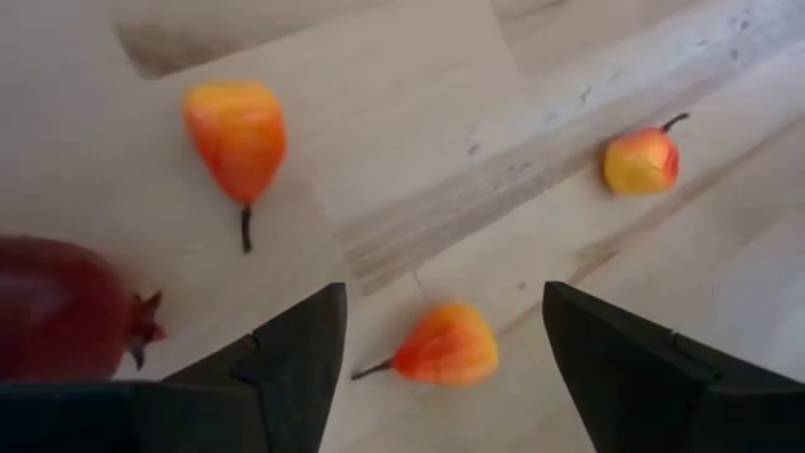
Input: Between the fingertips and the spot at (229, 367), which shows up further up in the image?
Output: The fingertips
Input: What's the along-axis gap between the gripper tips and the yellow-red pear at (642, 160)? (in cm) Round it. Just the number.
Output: 7
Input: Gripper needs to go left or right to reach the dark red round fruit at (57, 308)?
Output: left
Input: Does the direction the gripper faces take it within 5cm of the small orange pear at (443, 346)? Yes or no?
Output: Yes
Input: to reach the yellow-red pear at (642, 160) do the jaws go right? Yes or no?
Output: Yes
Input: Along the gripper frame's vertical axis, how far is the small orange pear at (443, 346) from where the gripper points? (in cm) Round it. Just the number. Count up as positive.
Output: -3
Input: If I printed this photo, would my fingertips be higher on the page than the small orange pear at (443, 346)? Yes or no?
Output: Yes
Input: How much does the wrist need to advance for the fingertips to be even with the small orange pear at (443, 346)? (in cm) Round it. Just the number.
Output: 2
